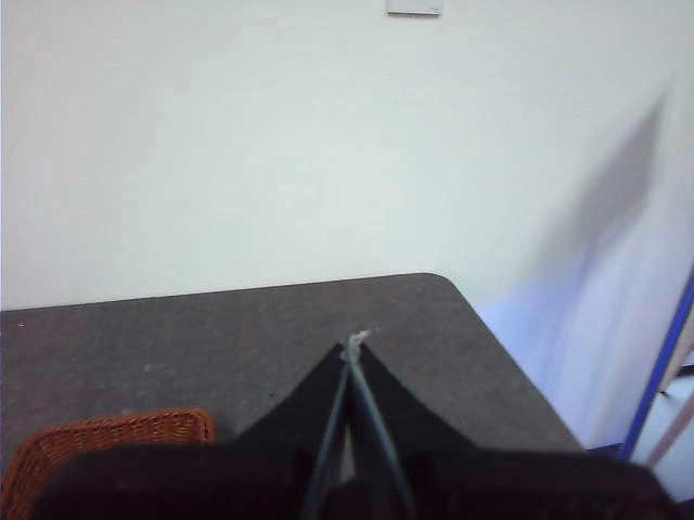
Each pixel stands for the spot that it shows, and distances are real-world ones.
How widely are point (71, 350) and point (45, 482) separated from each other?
26.3 centimetres

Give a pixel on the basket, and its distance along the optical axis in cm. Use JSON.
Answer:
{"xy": [99, 439], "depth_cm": 53.1}

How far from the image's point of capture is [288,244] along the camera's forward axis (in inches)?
34.32

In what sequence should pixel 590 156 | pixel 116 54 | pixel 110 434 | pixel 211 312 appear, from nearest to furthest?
1. pixel 110 434
2. pixel 116 54
3. pixel 211 312
4. pixel 590 156

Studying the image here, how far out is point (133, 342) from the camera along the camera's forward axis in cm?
74.8

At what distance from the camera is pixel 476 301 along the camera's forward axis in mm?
1045

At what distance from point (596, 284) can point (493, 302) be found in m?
0.244

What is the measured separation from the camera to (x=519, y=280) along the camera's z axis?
3.409 feet

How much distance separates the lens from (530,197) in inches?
36.92

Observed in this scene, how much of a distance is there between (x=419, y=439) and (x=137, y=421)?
0.541 meters

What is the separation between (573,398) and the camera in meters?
1.292

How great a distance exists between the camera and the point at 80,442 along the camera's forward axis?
1.728 ft

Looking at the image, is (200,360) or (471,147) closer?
(200,360)

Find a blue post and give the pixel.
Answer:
(657, 369)

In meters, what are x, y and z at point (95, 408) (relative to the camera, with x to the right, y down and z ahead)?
(-0.332, 0.193, 0.628)

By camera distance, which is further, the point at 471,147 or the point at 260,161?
the point at 471,147

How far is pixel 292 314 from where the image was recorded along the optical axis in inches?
33.01

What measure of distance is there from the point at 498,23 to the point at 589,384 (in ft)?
3.099

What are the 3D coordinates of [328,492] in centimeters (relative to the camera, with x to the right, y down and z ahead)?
(-0.5, 4.5, 9.5)
